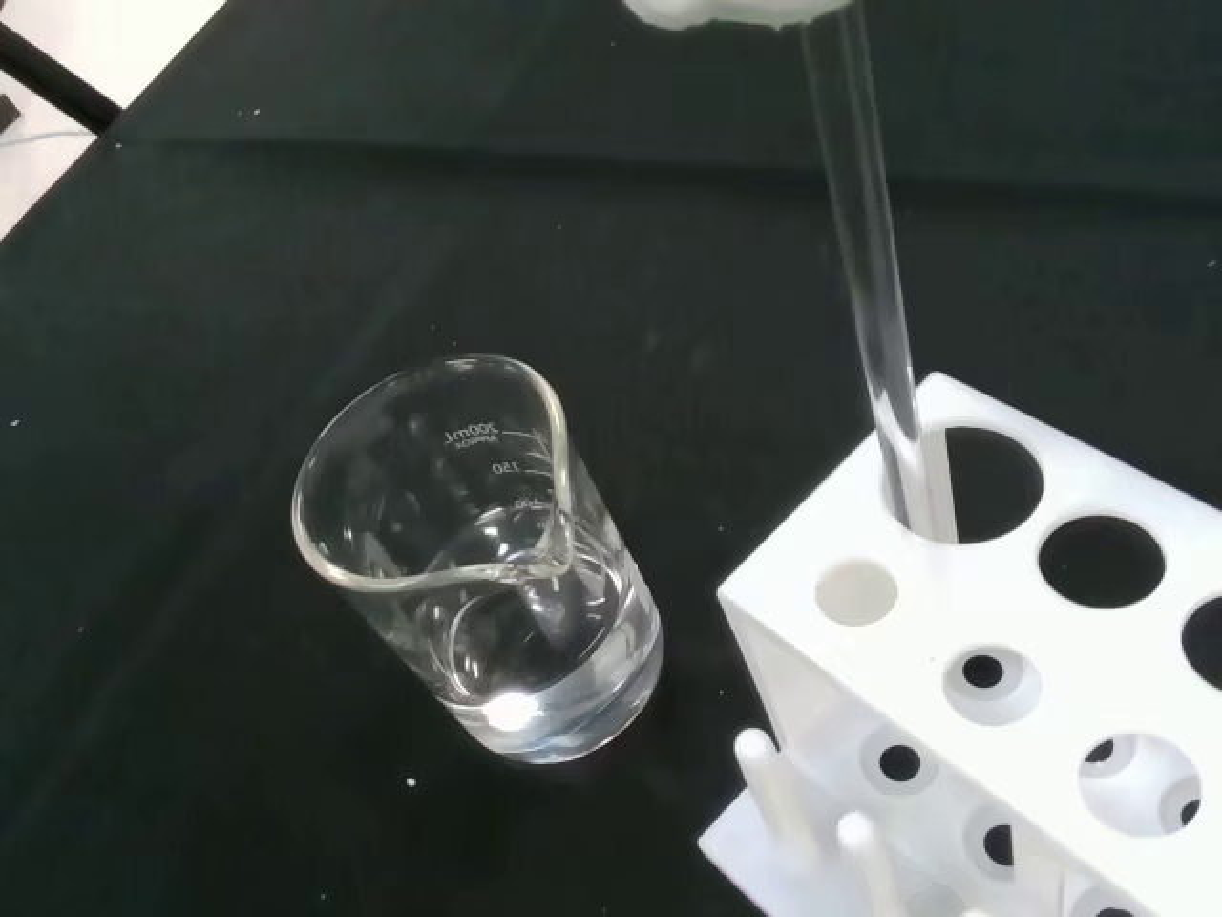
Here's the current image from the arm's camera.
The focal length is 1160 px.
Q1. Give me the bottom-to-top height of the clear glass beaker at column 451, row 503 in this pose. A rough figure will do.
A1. approximately 10 cm

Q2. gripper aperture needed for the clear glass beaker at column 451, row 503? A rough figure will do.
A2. approximately 6 cm

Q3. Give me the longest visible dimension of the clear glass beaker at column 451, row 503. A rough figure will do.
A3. approximately 11 cm

